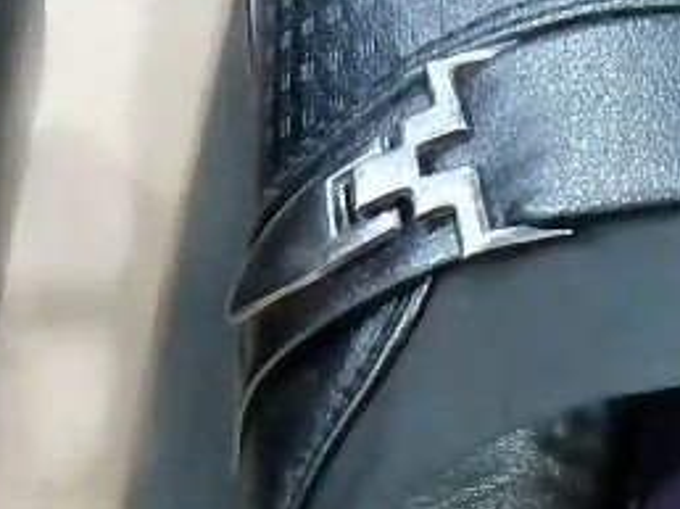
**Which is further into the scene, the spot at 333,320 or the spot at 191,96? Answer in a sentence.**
The spot at 191,96, it's more distant.

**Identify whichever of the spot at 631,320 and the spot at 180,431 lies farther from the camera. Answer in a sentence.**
The spot at 180,431 is the farther one.

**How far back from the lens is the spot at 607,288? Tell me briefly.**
80 millimetres, roughly.

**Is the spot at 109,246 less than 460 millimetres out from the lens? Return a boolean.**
true

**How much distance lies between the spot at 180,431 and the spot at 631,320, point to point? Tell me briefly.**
Looks like 197 millimetres.

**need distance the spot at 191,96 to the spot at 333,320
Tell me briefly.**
About 204 millimetres apart.

